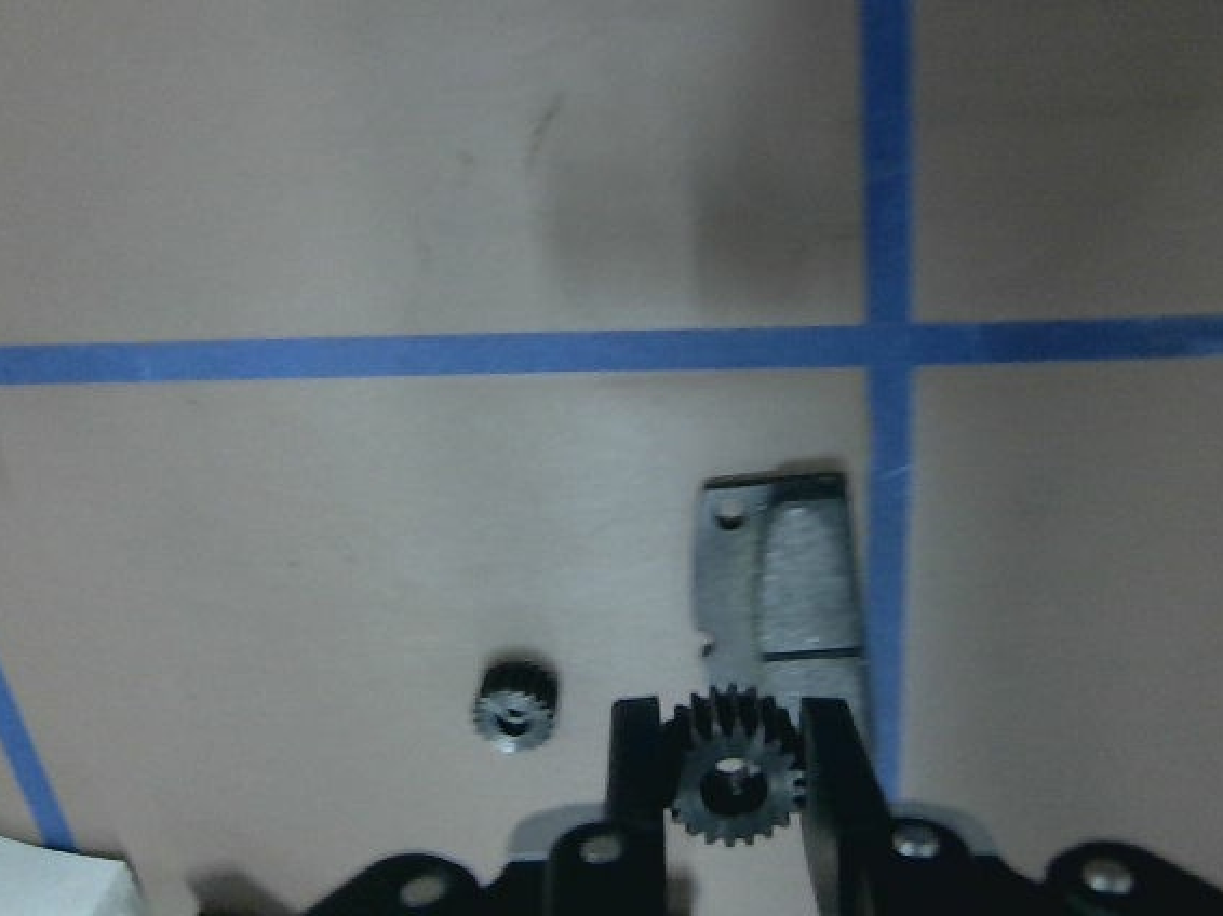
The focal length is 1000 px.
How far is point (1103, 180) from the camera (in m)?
0.21
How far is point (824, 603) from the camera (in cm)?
23.9
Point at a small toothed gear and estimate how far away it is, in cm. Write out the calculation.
Pixel: (740, 787)
Endpoints: (729, 688), (741, 838)
Size in the image = √((741 − 729)² + (838 − 688)²) = 150 px
Actual size ≈ 2.2 cm
Depth = focal length × actual size ÷ size in the image = 1000 × 2.2 ÷ 150 = 14.7 cm
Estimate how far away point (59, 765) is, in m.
0.29
